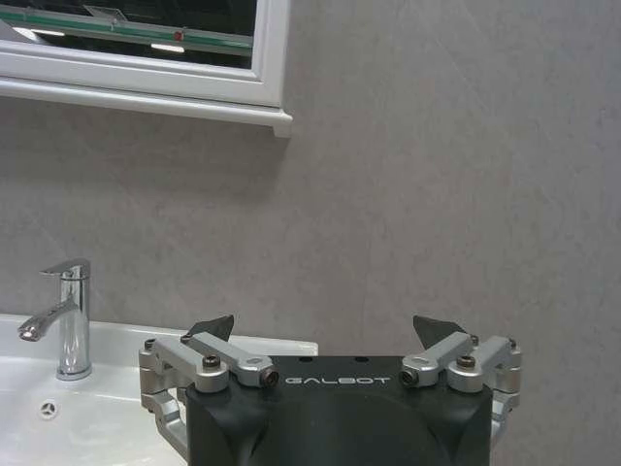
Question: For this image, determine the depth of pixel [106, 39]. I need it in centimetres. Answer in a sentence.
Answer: The z-distance from the camera to pixel [106, 39] is 64.9 centimeters.

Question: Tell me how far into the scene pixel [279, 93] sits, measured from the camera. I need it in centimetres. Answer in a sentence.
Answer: Relative to the camera, pixel [279, 93] sits at a depth of 56.2 centimeters.

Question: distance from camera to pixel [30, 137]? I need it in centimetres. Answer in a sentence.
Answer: The z-distance from the camera to pixel [30, 137] is 65.0 centimeters.

